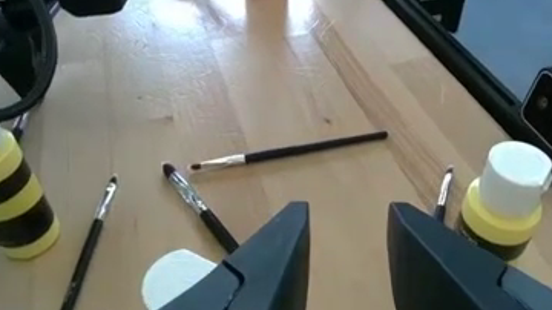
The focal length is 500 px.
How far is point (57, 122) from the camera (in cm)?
37.5
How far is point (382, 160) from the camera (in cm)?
34.8
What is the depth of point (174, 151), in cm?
35.4
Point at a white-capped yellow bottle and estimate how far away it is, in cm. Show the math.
Location: (502, 201)
Endpoints: (475, 181), (540, 214)
Apparent size = √((540 - 475)² + (214 - 181)²) = 73 px
Actual size ≈ 3.1 cm
Distance from the camera = focal length · actual size / apparent size = 500 · 3.1 / 73 = 21.2 cm
